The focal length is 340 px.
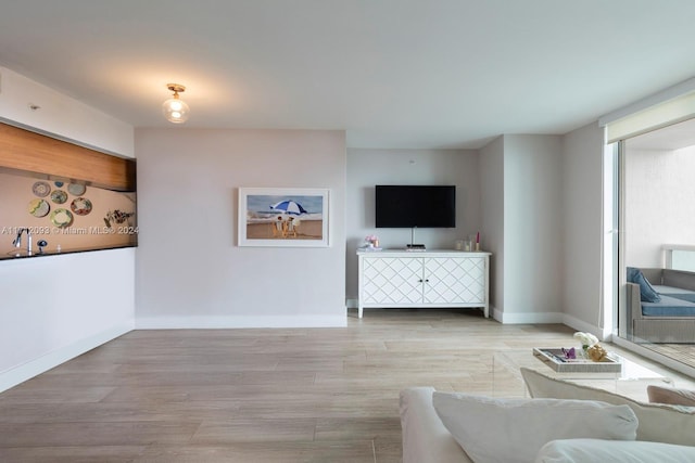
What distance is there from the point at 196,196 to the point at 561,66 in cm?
396

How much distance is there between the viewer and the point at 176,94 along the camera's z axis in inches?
119

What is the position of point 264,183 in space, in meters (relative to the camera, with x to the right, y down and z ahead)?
(-1.04, -0.60, 4.29)

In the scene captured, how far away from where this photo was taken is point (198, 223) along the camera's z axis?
4250 millimetres

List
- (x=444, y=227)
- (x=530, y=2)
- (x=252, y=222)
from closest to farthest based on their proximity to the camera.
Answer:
(x=530, y=2) < (x=252, y=222) < (x=444, y=227)

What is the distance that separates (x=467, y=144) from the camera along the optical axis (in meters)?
5.07

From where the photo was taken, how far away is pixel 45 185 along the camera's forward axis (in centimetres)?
341

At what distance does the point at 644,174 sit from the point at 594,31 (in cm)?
221

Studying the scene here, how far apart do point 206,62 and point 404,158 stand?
136 inches

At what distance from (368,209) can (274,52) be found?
3220mm

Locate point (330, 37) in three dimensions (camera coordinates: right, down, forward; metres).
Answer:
(-0.11, -1.25, 2.20)

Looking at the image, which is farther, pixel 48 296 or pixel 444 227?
pixel 444 227

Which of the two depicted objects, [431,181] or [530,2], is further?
[431,181]

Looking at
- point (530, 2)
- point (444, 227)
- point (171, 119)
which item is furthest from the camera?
point (444, 227)

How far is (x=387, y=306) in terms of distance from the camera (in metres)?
4.74

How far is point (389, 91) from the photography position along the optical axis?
307cm

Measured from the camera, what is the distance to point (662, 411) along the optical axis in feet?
2.83

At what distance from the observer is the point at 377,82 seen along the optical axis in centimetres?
289

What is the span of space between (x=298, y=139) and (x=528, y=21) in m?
2.84

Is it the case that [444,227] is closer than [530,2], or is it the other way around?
[530,2]

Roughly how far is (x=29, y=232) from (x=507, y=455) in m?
4.10

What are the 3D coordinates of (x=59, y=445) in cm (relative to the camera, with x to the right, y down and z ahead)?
(-169, 125, 200)

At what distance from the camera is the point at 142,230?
422cm
